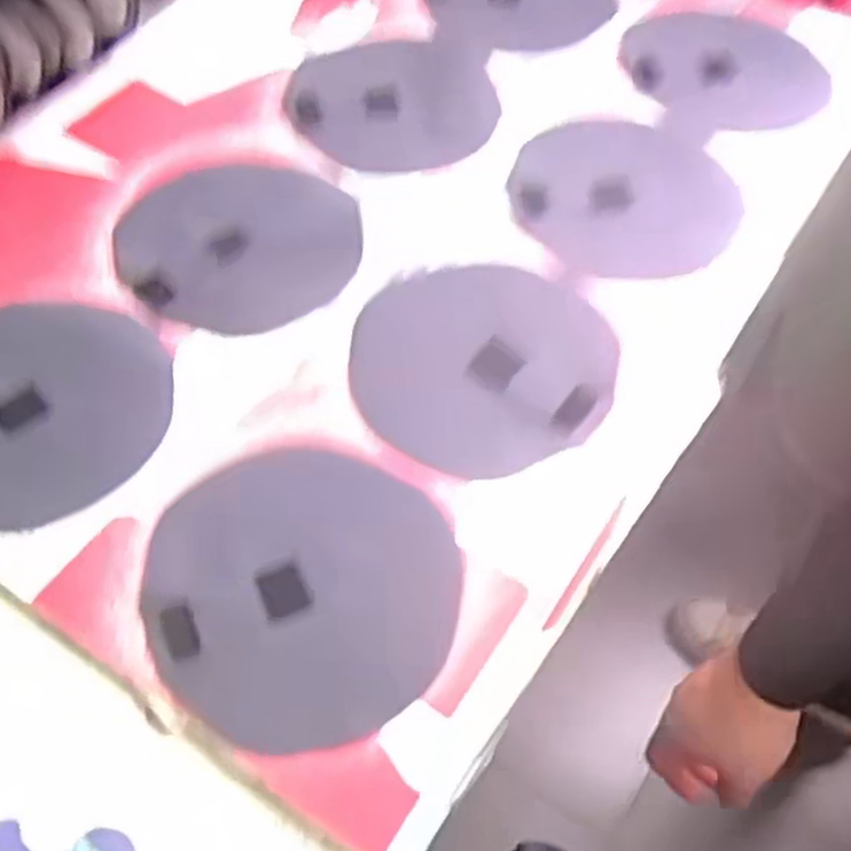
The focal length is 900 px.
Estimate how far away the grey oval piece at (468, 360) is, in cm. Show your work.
Edges: (348, 369), (618, 369)
True size ≈ 14.6 cm
Size in pixels = 618 − 348 = 270 px
Distance = focal length × true size ÷ size in pixels = 900 × 14.6 ÷ 270 = 48.7 cm
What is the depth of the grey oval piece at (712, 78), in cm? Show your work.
Edges: (627, 71), (826, 71)
True size ≈ 13.8 cm
Size in pixels = 826 − 627 = 199 px
Distance = focal length × true size ÷ size in pixels = 900 × 13.8 ÷ 199 = 62.4 cm
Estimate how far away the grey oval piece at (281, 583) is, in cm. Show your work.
Edges: (139, 601), (460, 601)
True size ≈ 15.1 cm
Size in pixels = 460 − 139 = 321 px
Distance = focal length × true size ÷ size in pixels = 900 × 15.1 ÷ 321 = 42.3 cm
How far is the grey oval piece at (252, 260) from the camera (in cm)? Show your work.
Edges: (113, 249), (362, 249)
True size ≈ 14.8 cm
Size in pixels = 362 − 113 = 249 px
Distance = focal length × true size ÷ size in pixels = 900 × 14.8 ÷ 249 = 53.5 cm
